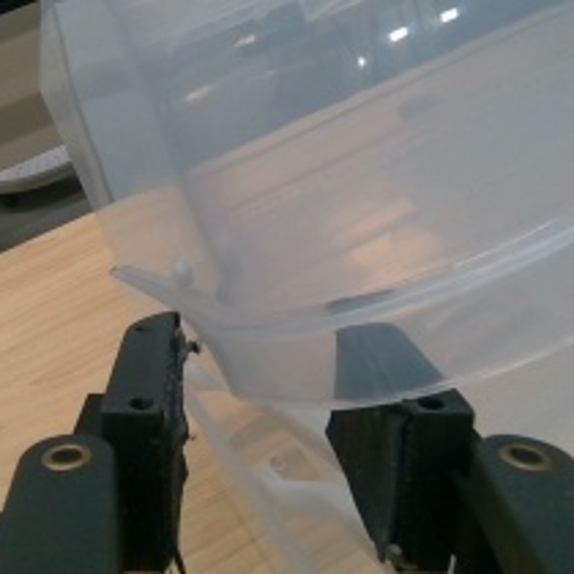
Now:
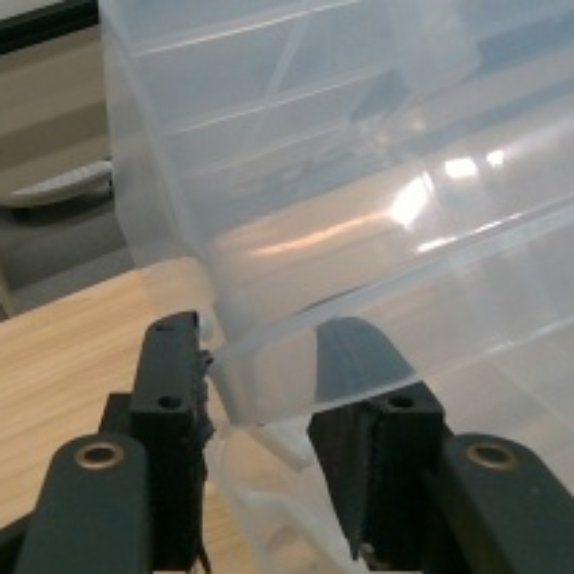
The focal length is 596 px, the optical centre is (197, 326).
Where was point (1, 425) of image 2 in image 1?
out of view
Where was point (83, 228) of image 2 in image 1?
[72, 209]
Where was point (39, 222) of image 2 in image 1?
[28, 207]
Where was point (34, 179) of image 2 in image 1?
[16, 158]
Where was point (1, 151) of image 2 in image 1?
out of view
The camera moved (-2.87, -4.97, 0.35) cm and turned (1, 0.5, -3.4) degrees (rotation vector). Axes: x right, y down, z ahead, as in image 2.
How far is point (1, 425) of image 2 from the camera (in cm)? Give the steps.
Match in image 1: out of view, so can't triangulate
Estimated depth ≈ 41.0 cm
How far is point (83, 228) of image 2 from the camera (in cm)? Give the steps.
Match in image 1: (72, 209)
Lens distortion: small
Corrected for the turn = (72, 209) rotated by (-1, -0.5, 3.4) degrees = (74, 212)
Parallax in y = 212 - 228 = -16 px
Pixels from centre = 212 - 326 = -114 px
Depth = (focal length · move down - pixels from centre · move ahead) / parallax = (596 · (-4.97) - (-114) · 0.35) / (-16) = (-2962.12 - (-39.9)) / (-16) = -2922.22 / (-16) = 182.6 cm
